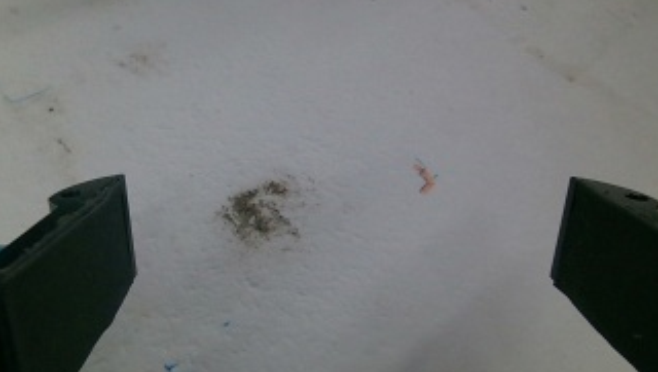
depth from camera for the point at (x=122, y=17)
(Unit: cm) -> 16.6 cm
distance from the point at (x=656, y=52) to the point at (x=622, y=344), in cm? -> 18.8 cm
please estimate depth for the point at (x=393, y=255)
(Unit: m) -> 0.135 m
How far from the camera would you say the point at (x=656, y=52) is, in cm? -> 21.5 cm
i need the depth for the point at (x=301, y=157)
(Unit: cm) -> 14.7 cm
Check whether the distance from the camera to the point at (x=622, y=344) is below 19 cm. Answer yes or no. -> yes
